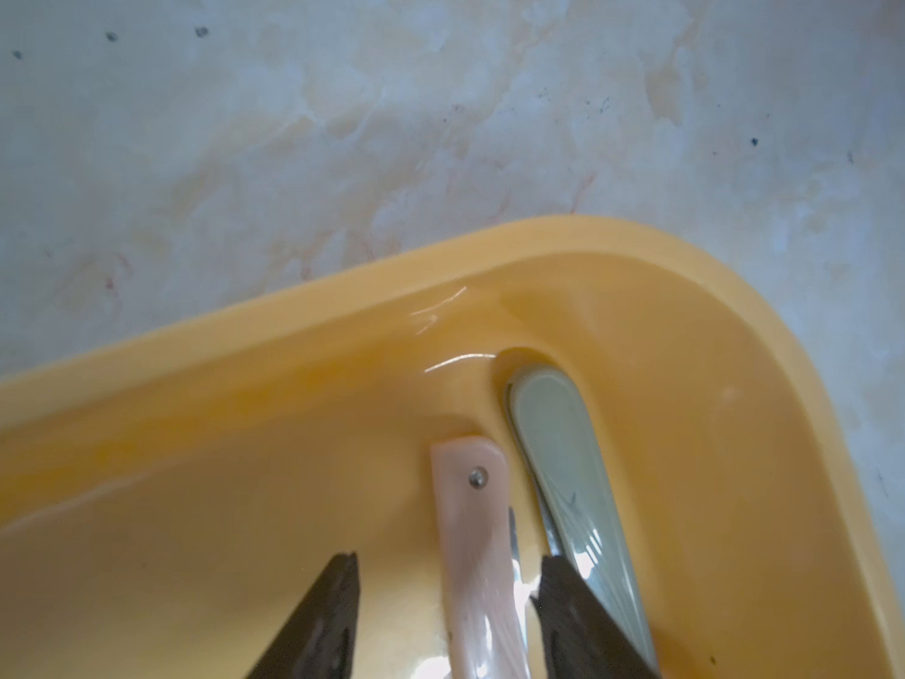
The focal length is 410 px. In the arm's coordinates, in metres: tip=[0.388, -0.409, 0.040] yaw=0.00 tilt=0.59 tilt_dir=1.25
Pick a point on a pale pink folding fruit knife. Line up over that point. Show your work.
Pale pink folding fruit knife: at (471, 504)
Spot straight below the gripper: (425, 543)
Error right in the image ≈ 0.009 m
Error up in the image ≈ 0.011 m
Image right, in the arm's axes = (cos(yaw), sin(yaw)) = (cos(0.00), sin(0.00)) = (1.000, 0.000)
Image up, in the arm's axes = (-sin(yaw), cos(yaw)) = (0.000, 1.000)
Move = error right × image right + error up × image up = 0.009 × (1.000, 0.000) + 0.011 × (0.000, 1.000) = (0.009, 0.011) m
Target = tip + move = (0.388, -0.409) + (0.009, 0.011) = (0.397, -0.398) m
Distance to move = √(0.009² + 0.011²) = 0.014 m
Lined up before moving (within 0.02 m)? 0.014 < 0.02, so yes
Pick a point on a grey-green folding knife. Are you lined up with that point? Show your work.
Grey-green folding knife: at (566, 455)
Spot straight below the gripper: (425, 543)
Error right in the image ≈ 0.035 m
Error up in the image ≈ 0.020 m
Image right, in the arm's axes = (cos(yaw), sin(yaw)) = (cos(0.00), sin(0.00)) = (1.000, 0.000)
Image up, in the arm's axes = (-sin(yaw), cos(yaw)) = (0.000, 1.000)
Move = error right × image right + error up × image up = 0.035 × (1.000, 0.000) + 0.020 × (0.000, 1.000) = (0.035, 0.020) m
Target = tip + move = (0.388, -0.409) + (0.035, 0.020) = (0.423, -0.389) m
Distance to move = √(0.035² + 0.020²) = 0.040 m
Lined up (within 0.02 m)? 0.040 ≥ 0.02, so no
